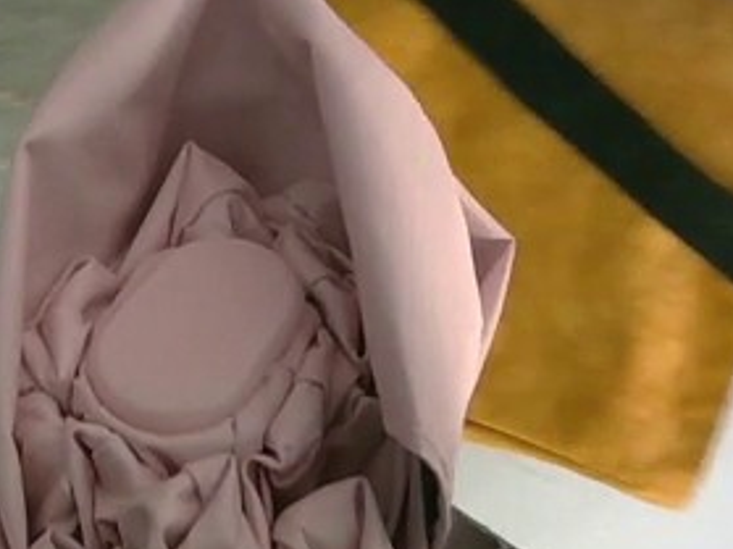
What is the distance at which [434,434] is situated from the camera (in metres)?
0.09

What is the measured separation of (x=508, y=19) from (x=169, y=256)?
0.39 meters

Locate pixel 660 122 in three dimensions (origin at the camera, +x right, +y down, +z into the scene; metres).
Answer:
(0.120, -0.063, 0.450)

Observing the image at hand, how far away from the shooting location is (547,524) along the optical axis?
2.653ft

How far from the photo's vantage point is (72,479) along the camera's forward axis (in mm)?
82

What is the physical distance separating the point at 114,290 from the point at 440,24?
398mm

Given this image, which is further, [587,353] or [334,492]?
[587,353]

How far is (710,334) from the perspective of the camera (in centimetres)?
47.3

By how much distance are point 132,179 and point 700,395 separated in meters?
0.43

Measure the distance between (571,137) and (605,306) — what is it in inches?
3.11

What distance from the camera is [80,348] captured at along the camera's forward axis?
3.45 inches

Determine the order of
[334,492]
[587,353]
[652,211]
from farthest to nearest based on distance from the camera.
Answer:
[587,353], [652,211], [334,492]

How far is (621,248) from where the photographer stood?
0.47 meters

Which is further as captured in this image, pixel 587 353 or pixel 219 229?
pixel 587 353

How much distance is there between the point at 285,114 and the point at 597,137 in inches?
14.51

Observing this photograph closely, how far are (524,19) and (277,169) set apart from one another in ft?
1.22

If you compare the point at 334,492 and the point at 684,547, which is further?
the point at 684,547

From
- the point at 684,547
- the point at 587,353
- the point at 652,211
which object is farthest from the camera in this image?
the point at 684,547

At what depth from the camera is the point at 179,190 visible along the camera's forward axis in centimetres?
9.8

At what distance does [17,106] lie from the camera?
14.05 inches

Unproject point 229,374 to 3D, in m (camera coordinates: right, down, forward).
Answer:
(-0.012, 0.009, 0.087)

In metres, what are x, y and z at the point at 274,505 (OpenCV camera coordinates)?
(-0.008, 0.020, 0.086)

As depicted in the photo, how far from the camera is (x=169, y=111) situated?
10.0cm
